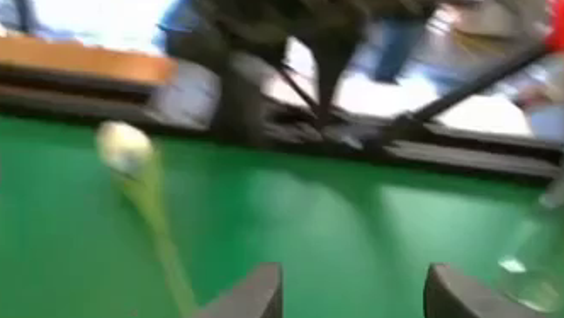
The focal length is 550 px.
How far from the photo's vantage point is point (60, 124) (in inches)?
21.94

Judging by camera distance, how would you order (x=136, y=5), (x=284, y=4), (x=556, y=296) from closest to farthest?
(x=284, y=4)
(x=556, y=296)
(x=136, y=5)

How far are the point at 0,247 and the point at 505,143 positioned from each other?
0.496 meters

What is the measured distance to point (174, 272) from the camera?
1.381 feet

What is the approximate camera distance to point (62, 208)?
0.465 m

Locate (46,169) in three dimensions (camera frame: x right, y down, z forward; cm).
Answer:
(-20.9, 1.0, 50.1)

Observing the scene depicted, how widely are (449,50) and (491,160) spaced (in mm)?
2445

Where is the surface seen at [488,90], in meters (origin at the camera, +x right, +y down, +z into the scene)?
(0.193, -0.063, 0.508)

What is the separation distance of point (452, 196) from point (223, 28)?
287 millimetres

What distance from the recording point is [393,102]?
640 mm

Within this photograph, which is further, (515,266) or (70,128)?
(70,128)

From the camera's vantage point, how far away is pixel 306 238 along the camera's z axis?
466mm

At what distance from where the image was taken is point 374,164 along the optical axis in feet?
1.846

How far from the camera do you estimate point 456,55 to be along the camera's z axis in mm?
2811

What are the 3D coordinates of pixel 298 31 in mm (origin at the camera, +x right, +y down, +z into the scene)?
(12, -86, 380)

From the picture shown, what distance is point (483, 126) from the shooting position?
62.4 cm

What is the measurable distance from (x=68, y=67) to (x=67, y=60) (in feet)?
0.055

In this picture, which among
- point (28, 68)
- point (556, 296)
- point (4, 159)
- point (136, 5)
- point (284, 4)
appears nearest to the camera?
point (284, 4)

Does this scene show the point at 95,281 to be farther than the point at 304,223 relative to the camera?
No

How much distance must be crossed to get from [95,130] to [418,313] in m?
0.354

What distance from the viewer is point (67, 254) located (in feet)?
1.391

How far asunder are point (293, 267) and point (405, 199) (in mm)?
147

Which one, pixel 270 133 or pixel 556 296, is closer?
pixel 556 296
